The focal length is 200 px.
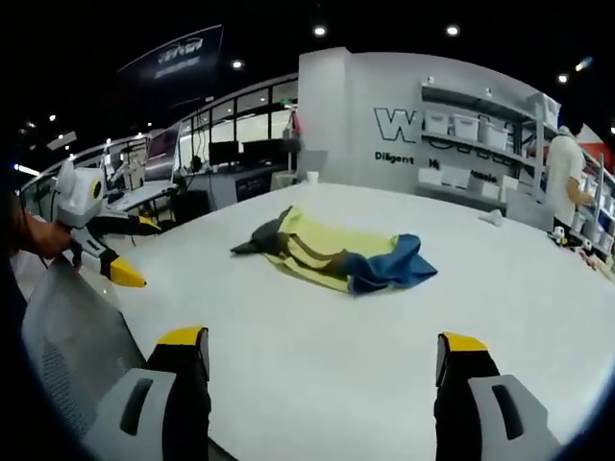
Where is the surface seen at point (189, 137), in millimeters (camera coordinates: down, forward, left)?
(-2979, 4480, 3758)

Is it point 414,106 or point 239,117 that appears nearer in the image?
point 414,106

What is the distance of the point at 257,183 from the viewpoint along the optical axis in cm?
237.4

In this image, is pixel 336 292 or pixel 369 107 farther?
pixel 369 107

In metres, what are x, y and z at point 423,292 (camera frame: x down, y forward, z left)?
(0.089, 0.305, -0.176)

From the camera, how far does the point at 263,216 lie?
64.4 cm

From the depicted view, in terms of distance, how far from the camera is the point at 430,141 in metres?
2.108

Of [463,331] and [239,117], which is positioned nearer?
[463,331]

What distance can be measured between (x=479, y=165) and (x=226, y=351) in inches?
117.46

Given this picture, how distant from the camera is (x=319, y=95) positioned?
226.3cm

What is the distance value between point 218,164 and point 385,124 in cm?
239.6

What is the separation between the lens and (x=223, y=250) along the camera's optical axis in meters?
0.432

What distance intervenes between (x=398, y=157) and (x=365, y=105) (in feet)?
2.846

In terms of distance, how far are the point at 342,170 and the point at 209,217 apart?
225.0 centimetres

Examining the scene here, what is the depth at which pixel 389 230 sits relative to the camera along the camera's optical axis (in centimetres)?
54.6

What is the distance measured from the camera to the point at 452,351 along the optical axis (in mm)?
69

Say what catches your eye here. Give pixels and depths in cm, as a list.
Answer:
- white wall (356, 106): 232.9 cm

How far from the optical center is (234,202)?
2.200m
